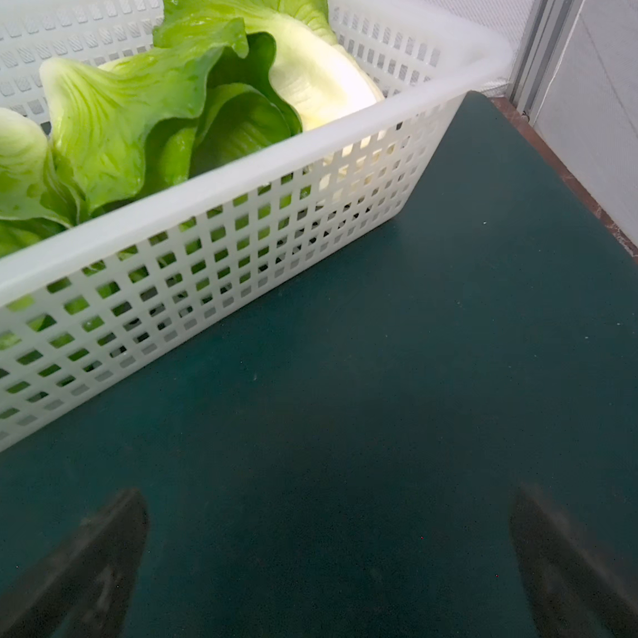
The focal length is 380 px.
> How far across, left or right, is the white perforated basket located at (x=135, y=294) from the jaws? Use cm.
7.7 left
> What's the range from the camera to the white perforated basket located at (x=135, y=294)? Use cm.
15.2
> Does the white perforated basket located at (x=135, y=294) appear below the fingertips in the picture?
no
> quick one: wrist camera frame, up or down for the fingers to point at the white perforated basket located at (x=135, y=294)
up
